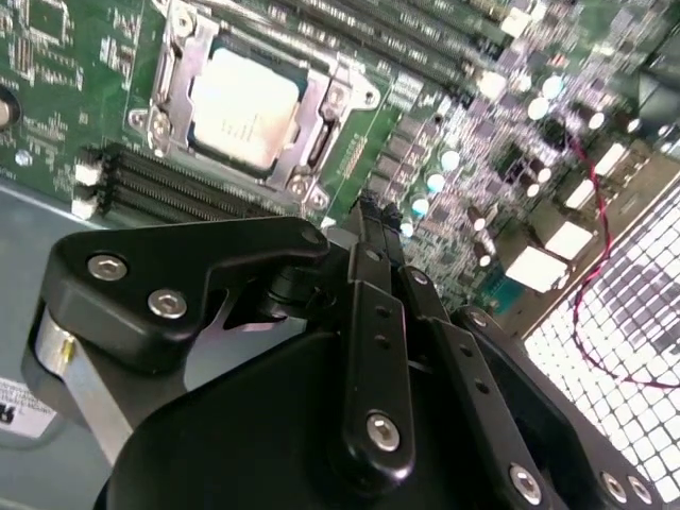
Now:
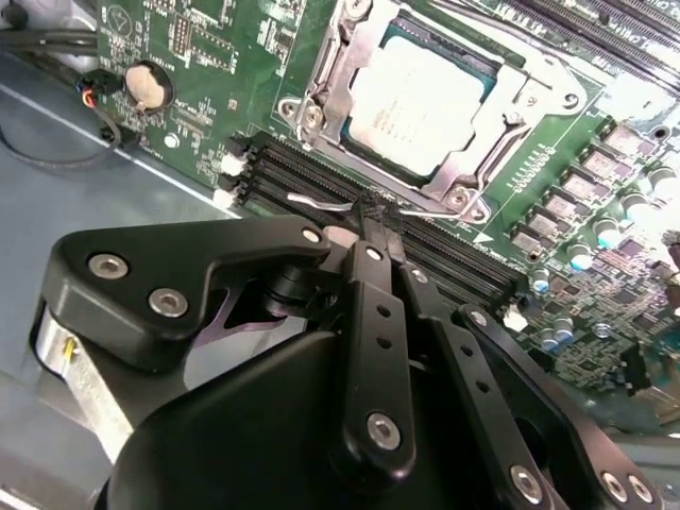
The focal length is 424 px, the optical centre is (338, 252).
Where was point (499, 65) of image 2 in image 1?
[307, 70]
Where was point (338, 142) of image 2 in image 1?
[187, 146]
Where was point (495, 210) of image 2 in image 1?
[332, 195]
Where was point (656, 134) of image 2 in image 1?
[435, 120]
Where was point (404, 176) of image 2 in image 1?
[251, 173]
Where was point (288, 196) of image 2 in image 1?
[147, 201]
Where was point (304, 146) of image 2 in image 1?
[156, 152]
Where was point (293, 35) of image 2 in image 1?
[133, 52]
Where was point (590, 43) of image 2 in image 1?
[372, 51]
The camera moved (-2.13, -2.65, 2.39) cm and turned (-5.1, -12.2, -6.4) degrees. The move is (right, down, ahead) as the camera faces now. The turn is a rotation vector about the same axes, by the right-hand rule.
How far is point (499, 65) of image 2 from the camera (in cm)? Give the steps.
Same point in image 1: (307, 70)
Lens distortion: small
With the camera's turn undone = (307, 70) rotated by (5.1, 12.2, 6.4) degrees = (422, 23)
Shift in x = 422 - 499 = -77 px
Pixels from centre = 422 - 338 = 84 px
Depth = (focal length × move right - pixels from centre × move ahead) / shift = (424 × (-2.13) - 84 × 2.39) / (-77) = (-903.12 - 200.76) / (-77) = -1103.88 / (-77) = 14.3 cm
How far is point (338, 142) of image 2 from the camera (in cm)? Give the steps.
Same point in image 1: (187, 146)
Lens distortion: small
With the camera's turn undone = (187, 146) rotated by (5.1, 12.2, 6.4) degrees = (294, 100)
Shift in x = 294 - 338 = -44 px
Pixels from centre = 294 - 338 = -44 px
Depth = (focal length × move right - pixels from centre × move ahead) / shift = (424 × (-2.13) - (-44) × 2.39) / (-44) = (-903.12 - (-105.16)) / (-44) = -797.96 / (-44) = 18.1 cm
